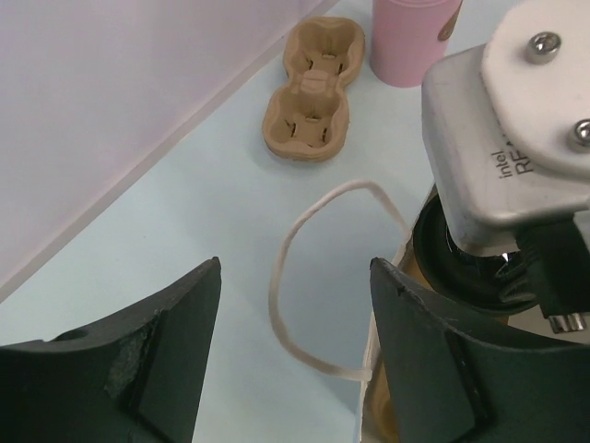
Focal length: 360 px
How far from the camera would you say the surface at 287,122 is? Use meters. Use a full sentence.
The camera is separated from the surface at 287,122 by 0.487 m.
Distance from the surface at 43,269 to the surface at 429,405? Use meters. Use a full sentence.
The distance from the surface at 429,405 to the surface at 43,269 is 0.601 m.
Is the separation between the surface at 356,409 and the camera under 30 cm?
no
